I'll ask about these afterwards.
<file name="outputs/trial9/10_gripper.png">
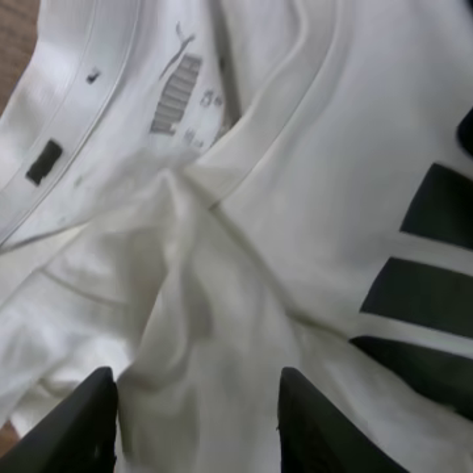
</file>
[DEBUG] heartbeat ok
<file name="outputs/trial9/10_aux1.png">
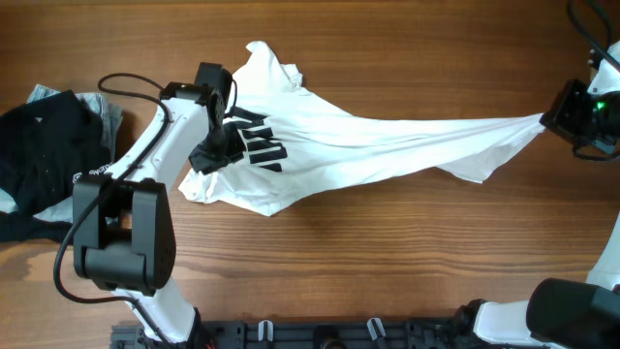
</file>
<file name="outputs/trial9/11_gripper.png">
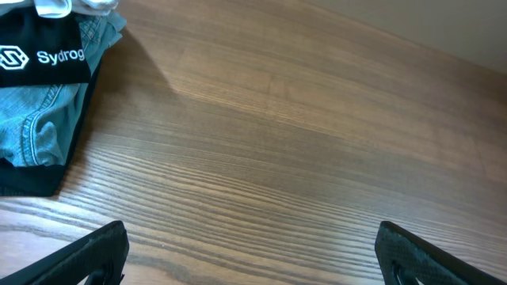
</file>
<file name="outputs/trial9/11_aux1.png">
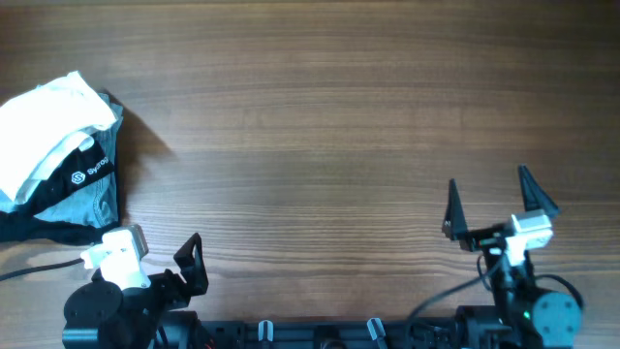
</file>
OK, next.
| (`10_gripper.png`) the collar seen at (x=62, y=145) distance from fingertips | 6.8 cm |
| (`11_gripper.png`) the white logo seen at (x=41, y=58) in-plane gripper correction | Left 22.4 cm / up 3.5 cm |
